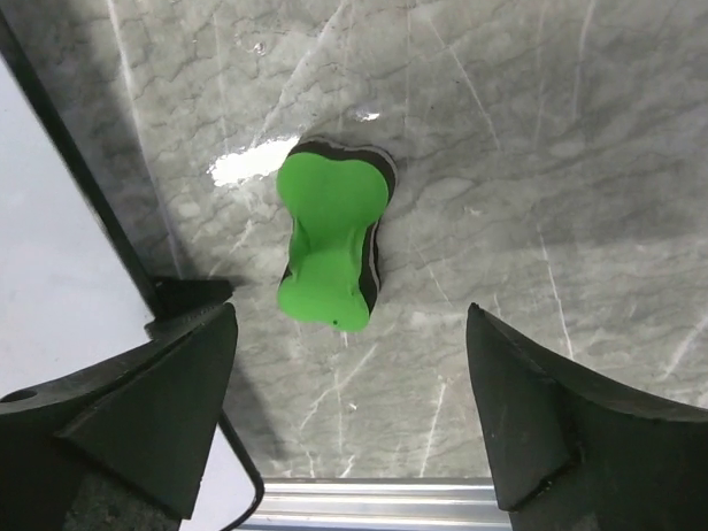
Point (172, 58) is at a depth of 6 inches.
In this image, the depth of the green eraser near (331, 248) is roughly 6 inches.
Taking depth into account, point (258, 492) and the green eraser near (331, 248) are 7 inches apart.
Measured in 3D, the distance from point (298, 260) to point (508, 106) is 3 inches.
